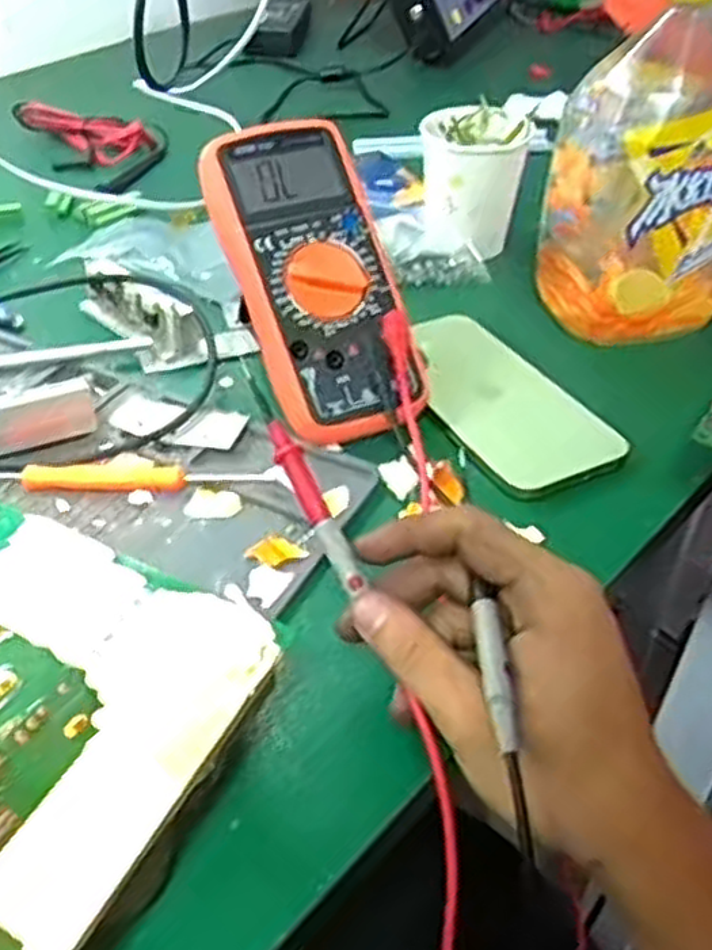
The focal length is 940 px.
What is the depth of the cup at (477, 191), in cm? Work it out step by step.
Endpoints: (480, 103), (480, 260)
Actual size ≈ 10.4 cm
Size in pixels = 260 - 103 = 157 px
Distance from the camera = focal length × actual size / size in pixels = 940 × 10.4 / 157 = 62.3 cm
